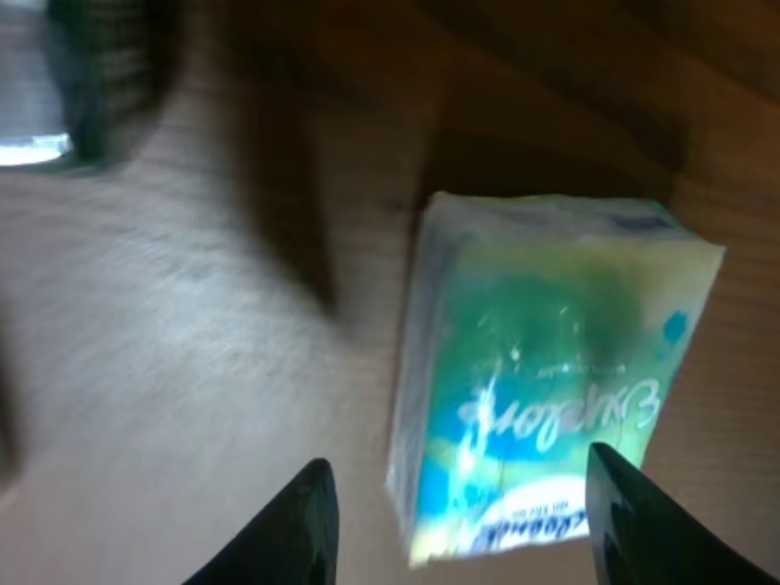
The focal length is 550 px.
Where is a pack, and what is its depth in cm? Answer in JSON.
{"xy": [543, 405], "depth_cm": 9.1}
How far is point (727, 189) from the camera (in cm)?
12.2
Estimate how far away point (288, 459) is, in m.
0.128
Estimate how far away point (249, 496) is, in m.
0.131
